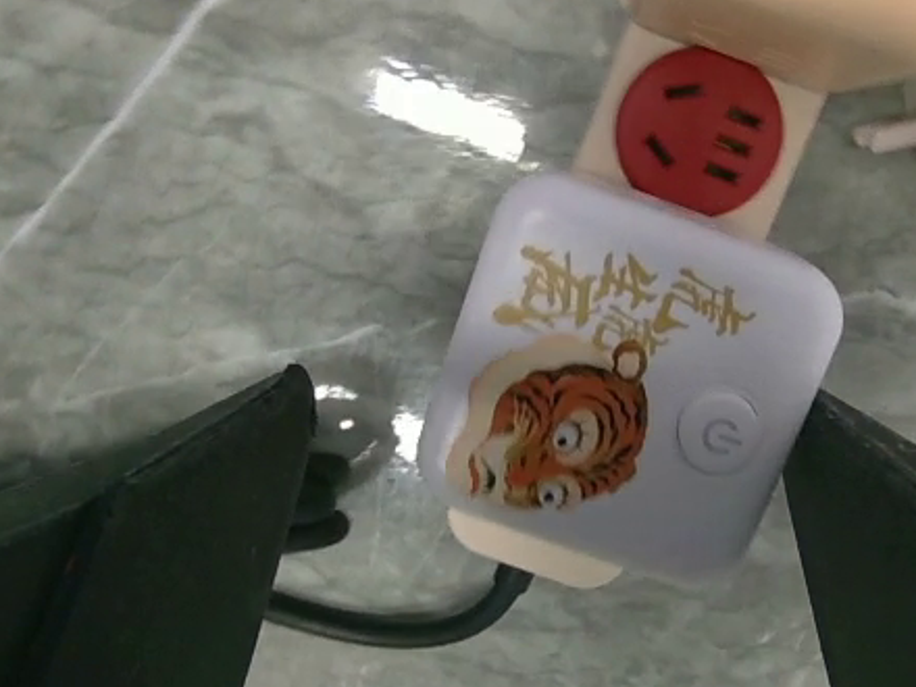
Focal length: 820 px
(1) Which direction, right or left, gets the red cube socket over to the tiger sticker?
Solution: Left.
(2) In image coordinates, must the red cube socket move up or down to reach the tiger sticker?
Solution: Down.
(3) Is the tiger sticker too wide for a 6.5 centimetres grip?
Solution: No.
